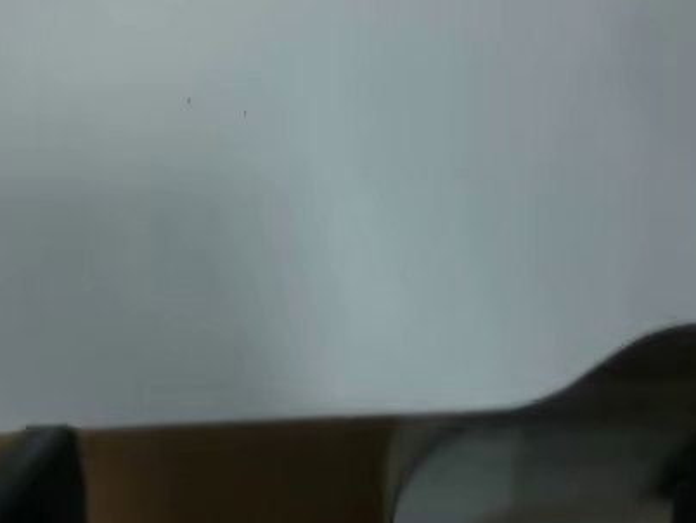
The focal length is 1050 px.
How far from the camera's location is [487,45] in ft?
1.054

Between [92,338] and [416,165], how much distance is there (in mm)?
115

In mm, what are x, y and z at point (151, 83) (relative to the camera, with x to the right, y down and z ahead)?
(-60, -54, 322)

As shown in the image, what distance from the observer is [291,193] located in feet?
1.072

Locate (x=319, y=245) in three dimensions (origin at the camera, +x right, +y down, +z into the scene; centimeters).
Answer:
(-0.9, -0.5, 32.9)

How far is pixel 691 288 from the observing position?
1.089 ft

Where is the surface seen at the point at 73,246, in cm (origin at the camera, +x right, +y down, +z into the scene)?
(-8.5, -0.5, 32.8)

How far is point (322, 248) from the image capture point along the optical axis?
1.080ft

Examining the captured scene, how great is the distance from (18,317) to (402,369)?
12.2 cm

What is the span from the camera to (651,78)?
323 millimetres

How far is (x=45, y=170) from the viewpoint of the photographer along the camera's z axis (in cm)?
32.5

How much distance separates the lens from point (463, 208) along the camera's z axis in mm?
328

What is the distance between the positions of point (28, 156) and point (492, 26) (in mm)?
148

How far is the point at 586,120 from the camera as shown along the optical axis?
325 millimetres

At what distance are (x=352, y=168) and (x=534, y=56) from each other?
0.066 metres

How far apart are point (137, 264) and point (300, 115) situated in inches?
2.72

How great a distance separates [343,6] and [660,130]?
0.345ft

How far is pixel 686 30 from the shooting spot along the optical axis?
12.64 inches
